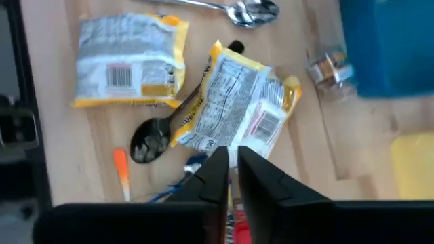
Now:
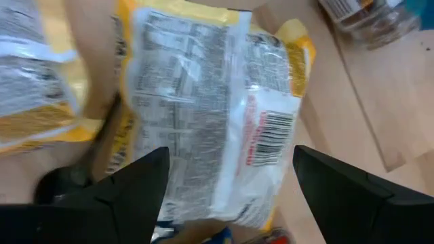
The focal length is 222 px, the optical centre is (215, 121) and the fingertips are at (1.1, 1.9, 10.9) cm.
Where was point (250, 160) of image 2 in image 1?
[253, 132]
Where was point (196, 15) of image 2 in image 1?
[244, 63]
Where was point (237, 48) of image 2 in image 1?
[260, 81]
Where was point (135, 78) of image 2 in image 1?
[211, 82]
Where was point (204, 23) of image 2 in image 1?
[248, 67]
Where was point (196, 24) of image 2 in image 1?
[244, 67]
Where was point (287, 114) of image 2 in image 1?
[277, 117]
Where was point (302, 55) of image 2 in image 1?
[292, 93]
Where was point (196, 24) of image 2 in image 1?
[244, 66]
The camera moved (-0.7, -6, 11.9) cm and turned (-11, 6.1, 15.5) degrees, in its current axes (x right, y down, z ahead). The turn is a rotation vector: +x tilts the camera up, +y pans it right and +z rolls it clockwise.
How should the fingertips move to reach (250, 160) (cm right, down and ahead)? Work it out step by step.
Same point in image 1: (253, 132)
Lens distortion: small
Without the rotation = (253, 132) rotated by (11, -6.1, -15.5) degrees = (225, 82)
Shift in y = 82 − 160 = -78 px
Pixels from centre = 82 − 121 = -39 px
Depth = (focal length × move down − pixels from centre × move ahead) / shift = (222 × (-6) − (-39) × 11.9) / (-78) = (-1332 − (-464.1)) / (-78) = -867.9 / (-78) = 11.1 cm
Right of the camera = (x − centre x) × depth / focal length = (250 − 215) × 11.1 / 222 = 1.8 cm
Down from the camera = (y − centre y) × depth / focal length = (160 − 121) × 11.1 / 222 = 1.9 cm
Offset = (right, down, depth) − fingertips = (1.8, 1.9, 11.1) − (1.1, 1.9, 10.9) = (0.7, 0.0, 0.2) cm
Between the fingers? yes
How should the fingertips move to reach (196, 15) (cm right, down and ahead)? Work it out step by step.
Same point in image 1: (244, 63)
Lens distortion: small
Without the rotation = (244, 63) rotated by (11, -6.1, -15.5) degrees = (198, 12)
Shift in y = 12 − 15 = -3 px, too small to triangulate
Depth ≈ 11.7 cm
Right of the camera = (x − centre x) × depth / focal length = (196 − 215) × 11.7 / 222 = -1.0 cm
Down from the camera = (y − centre y) × depth / focal length = (15 − 121) × 11.7 / 222 = -5.6 cm
Offset = (right, down, depth) − fingertips = (-1.0, -5.6, 11.7) − (1.1, 1.9, 10.9) = (-2.1, -7.5, 0.8) cm
Between the fingers? no
